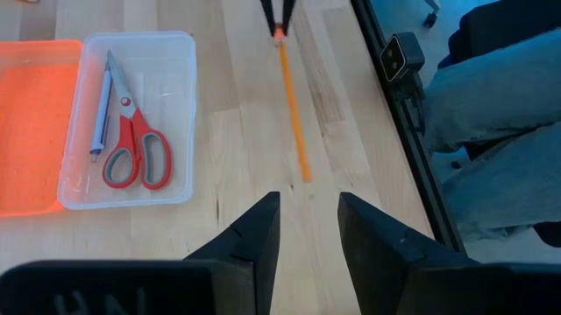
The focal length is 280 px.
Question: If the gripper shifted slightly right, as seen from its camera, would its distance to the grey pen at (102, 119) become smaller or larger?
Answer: larger

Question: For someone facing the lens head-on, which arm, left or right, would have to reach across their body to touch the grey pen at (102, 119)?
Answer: left

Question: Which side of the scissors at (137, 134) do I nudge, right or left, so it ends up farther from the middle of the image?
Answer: right

